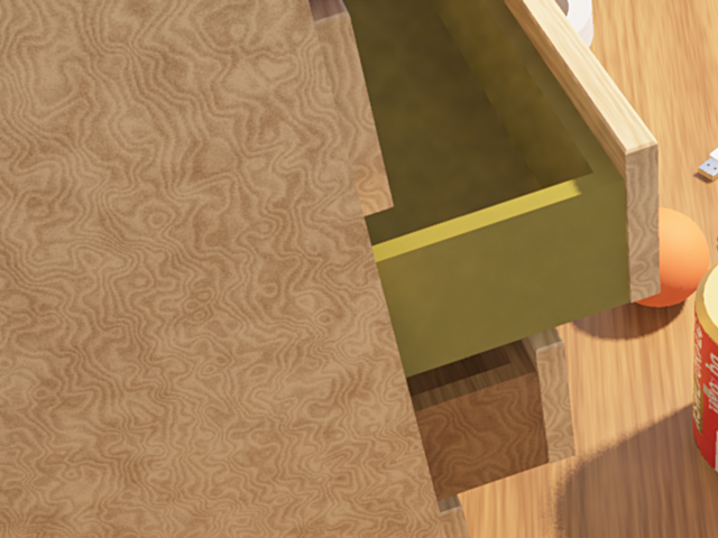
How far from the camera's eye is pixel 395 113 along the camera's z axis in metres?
0.584

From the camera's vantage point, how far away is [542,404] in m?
0.510

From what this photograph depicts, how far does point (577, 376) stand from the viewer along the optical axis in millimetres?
693

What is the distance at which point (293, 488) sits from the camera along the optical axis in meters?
0.488

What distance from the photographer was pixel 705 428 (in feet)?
2.025

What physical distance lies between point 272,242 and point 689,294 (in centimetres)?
36.6

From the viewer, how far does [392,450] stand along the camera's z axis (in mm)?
488

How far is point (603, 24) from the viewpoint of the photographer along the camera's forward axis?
2.971ft

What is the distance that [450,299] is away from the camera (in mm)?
454

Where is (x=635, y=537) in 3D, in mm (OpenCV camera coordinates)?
(139, 135, 618)

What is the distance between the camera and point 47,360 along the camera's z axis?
404mm

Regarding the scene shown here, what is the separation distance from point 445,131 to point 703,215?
0.846ft

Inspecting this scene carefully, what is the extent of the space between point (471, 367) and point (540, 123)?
14.0 centimetres

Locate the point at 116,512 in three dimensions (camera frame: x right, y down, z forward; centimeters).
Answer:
(-9.4, 9.4, 46.9)

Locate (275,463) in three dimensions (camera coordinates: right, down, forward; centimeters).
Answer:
(-3.2, 7.6, 47.4)
